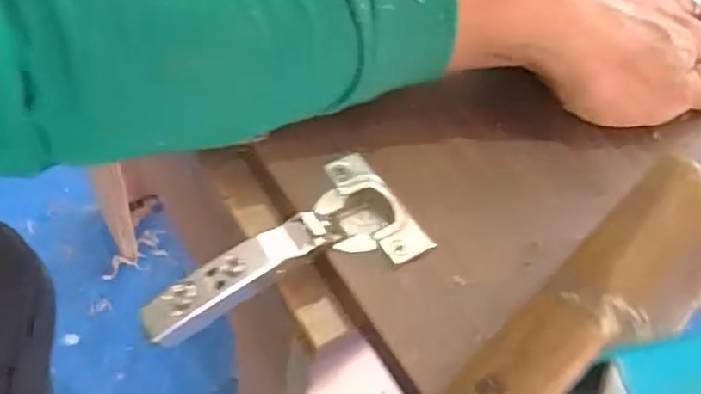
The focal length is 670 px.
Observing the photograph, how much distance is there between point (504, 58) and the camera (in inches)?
12.36

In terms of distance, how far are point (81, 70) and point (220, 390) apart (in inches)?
28.04

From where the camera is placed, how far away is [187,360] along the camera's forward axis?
36.06 inches

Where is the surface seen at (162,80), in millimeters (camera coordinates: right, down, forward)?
(-78, -48, 278)

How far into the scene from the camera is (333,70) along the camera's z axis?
0.962 ft

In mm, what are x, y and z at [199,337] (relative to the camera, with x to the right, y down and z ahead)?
(-207, 193, 922)

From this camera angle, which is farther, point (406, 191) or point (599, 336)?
point (406, 191)

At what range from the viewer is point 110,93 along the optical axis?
0.906 ft

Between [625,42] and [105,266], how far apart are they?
84.6cm

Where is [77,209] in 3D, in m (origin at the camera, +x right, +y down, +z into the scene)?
(-0.420, 0.019, 1.038)

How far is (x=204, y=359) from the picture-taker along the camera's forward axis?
36.19 inches

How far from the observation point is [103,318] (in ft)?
3.05

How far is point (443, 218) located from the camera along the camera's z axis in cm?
30.5

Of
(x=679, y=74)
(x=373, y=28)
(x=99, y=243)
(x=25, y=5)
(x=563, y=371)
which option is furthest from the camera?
(x=99, y=243)

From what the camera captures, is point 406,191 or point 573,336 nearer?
point 573,336

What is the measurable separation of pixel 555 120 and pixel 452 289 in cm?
11.7

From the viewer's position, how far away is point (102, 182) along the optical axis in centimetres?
100.8

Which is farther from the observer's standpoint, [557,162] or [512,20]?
[557,162]

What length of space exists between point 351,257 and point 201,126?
88 mm

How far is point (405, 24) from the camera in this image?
0.947 ft

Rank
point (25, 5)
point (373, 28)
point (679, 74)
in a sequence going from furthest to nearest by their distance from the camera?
point (679, 74)
point (373, 28)
point (25, 5)

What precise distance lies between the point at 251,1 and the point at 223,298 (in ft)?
0.40

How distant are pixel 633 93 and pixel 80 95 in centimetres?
24.7
